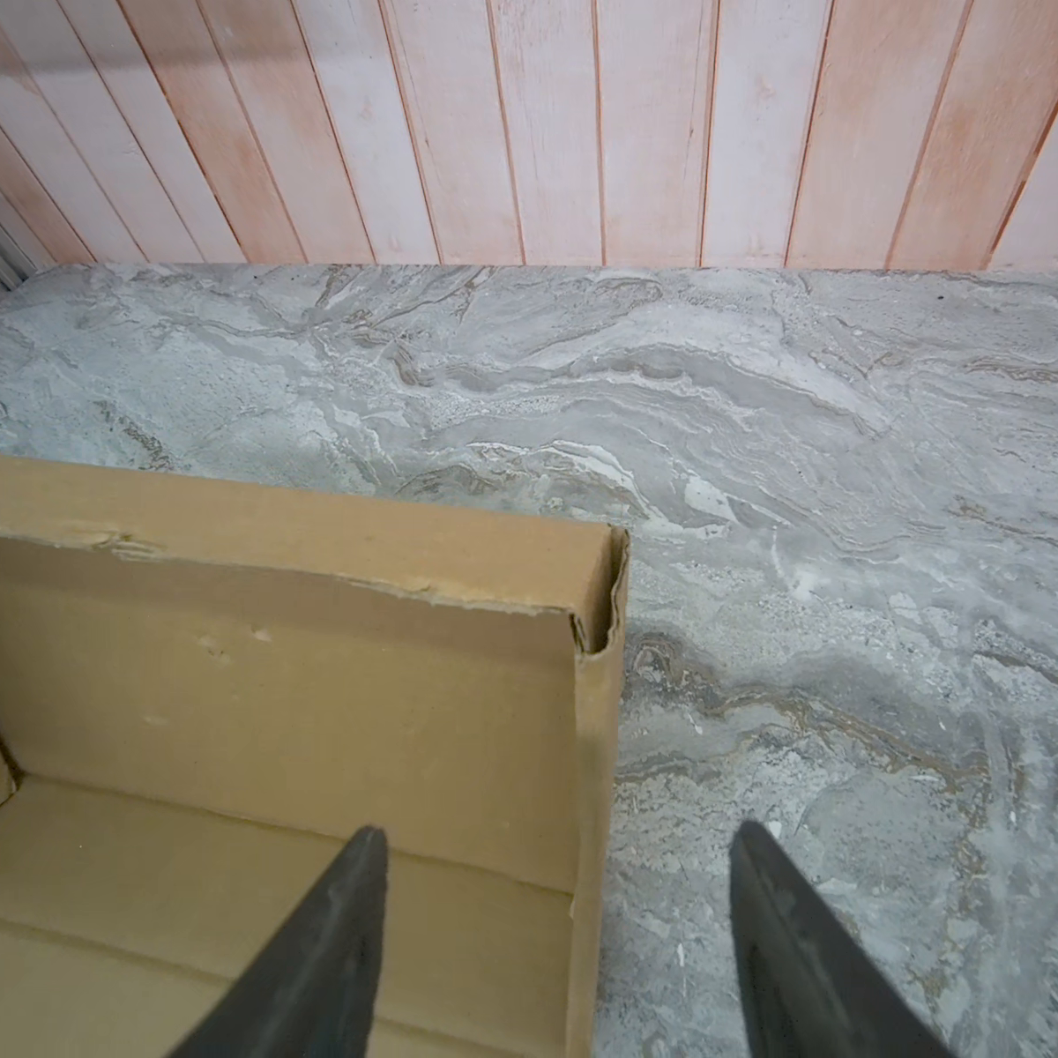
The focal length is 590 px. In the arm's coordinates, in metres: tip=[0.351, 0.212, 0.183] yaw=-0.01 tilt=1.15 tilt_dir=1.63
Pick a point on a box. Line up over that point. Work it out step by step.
Box: pixel (212, 674)
Going straight down, the gripper lands at: (614, 954)
Error right in the image ≈ -0.142 m
Error up in the image ≈ 0.079 m
Image right, in the arm's axes = (cos(yaw), sin(yaw)) = (cos(-0.01), sin(-0.01)) = (1.000, -0.010)
Image up, in the arm's axes = (-sin(yaw), cos(yaw)) = (0.010, 1.000)
Move = error right * image right + error up * image up = -0.142 * (1.000, -0.010) + 0.079 * (0.010, 1.000) = (-0.141, 0.080) m
Goal = tip + move = (0.351, 0.212) + (-0.141, 0.080) = (0.210, 0.292) m
Length of the move = sqrt((-0.141)^2 + 0.080^2) = 0.162 m
Lined up to begin with (within 0.02 m)? 0.162 >= 0.02, so no
